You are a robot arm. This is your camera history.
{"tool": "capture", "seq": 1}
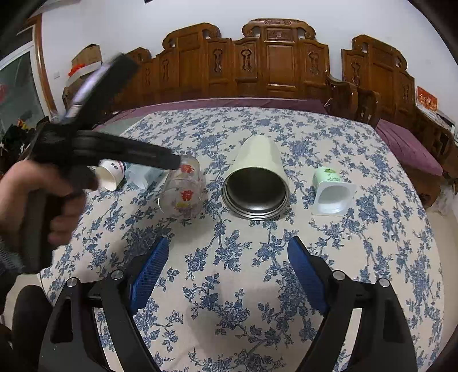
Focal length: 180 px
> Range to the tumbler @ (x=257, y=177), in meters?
0.246
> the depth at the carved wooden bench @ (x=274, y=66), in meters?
0.976
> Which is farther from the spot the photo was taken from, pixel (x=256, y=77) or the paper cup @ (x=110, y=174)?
pixel (x=256, y=77)
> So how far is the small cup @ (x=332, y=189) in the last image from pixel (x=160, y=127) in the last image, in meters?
0.582
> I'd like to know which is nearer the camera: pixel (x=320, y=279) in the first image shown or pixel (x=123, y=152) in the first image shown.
pixel (x=320, y=279) in the first image shown
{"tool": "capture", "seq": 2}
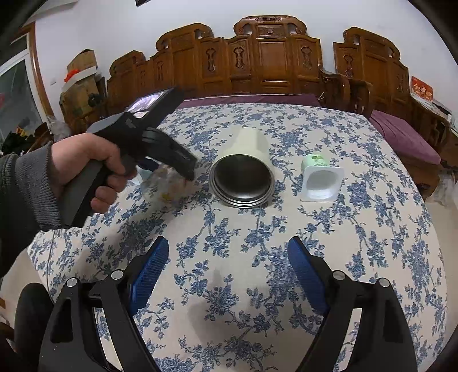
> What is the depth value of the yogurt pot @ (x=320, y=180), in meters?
0.236
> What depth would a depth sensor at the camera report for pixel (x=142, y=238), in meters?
0.248
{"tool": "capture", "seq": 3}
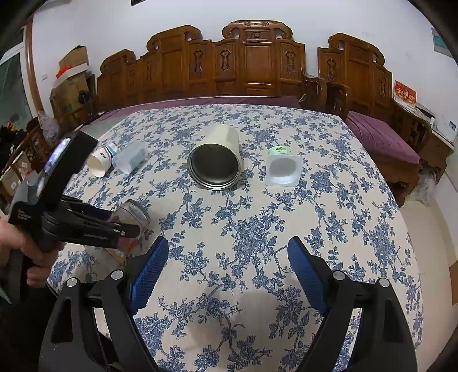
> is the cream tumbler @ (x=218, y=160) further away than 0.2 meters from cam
yes
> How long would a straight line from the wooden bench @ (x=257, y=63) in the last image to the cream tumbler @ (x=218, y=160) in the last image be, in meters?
1.179
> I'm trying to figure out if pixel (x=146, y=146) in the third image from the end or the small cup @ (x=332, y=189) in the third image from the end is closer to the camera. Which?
pixel (x=146, y=146) in the third image from the end
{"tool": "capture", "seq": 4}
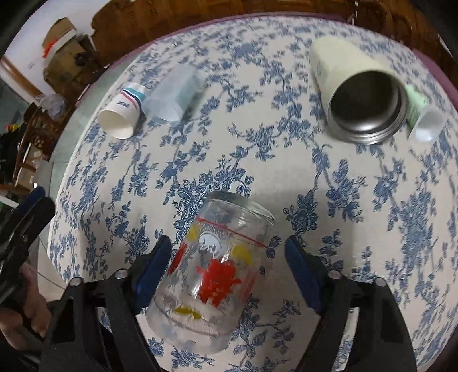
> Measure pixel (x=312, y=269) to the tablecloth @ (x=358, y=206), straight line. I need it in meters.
0.092
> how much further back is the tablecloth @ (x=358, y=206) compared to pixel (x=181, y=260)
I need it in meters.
0.030
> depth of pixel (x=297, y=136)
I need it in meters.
0.167
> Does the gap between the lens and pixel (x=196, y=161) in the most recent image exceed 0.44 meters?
no
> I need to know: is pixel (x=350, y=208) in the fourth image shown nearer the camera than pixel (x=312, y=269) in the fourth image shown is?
no
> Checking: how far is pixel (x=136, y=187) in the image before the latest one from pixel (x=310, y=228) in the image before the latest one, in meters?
0.339
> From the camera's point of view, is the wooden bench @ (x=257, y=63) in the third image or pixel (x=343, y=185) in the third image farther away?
wooden bench @ (x=257, y=63) in the third image
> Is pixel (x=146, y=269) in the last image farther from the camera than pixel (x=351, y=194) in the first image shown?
no
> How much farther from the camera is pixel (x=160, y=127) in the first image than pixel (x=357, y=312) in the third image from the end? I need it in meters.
0.453
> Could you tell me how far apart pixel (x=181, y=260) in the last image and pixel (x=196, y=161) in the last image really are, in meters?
0.119
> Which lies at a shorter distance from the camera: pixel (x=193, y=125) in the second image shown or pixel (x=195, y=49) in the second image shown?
pixel (x=193, y=125) in the second image shown
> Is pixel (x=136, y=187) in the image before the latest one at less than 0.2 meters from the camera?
no
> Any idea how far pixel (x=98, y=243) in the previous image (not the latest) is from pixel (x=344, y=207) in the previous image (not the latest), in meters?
0.363
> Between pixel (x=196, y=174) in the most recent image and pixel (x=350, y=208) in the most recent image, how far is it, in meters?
0.157
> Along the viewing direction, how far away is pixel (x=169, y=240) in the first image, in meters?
0.245
